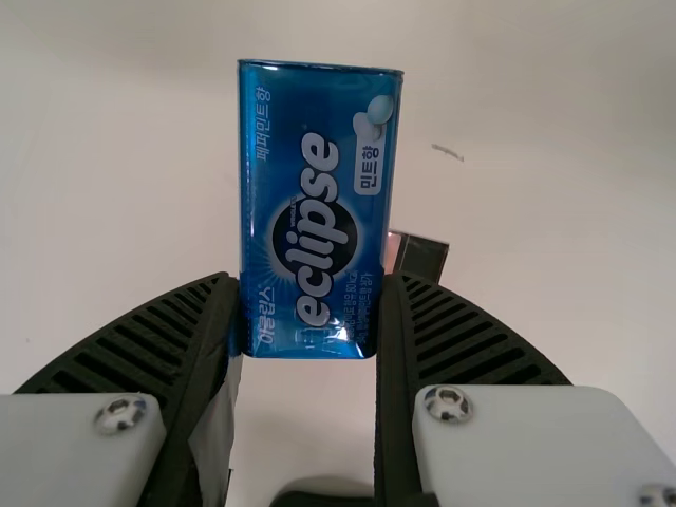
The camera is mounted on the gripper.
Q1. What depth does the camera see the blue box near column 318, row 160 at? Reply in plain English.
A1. I'd say 9.9 cm.

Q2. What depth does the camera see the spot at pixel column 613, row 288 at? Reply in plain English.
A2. I'd say 30.6 cm.

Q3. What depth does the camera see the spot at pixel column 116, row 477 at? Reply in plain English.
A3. I'd say 5.5 cm.

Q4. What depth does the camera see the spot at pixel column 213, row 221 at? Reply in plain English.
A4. I'd say 23.9 cm.

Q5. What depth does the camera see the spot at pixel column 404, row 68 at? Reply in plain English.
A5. I'd say 24.1 cm.

